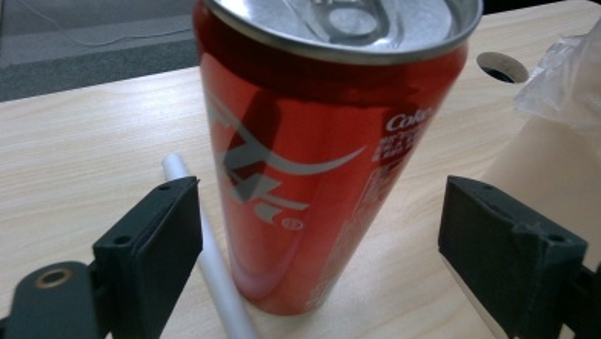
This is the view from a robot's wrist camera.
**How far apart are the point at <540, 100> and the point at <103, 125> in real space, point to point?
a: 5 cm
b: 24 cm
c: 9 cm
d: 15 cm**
b: 24 cm

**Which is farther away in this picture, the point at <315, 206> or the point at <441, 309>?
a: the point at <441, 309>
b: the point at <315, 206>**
a: the point at <441, 309>

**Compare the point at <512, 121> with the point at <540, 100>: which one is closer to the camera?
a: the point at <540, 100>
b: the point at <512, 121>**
a: the point at <540, 100>

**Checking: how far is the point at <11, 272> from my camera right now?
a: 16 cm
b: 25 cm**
a: 16 cm

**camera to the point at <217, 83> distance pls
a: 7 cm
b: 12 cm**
a: 7 cm

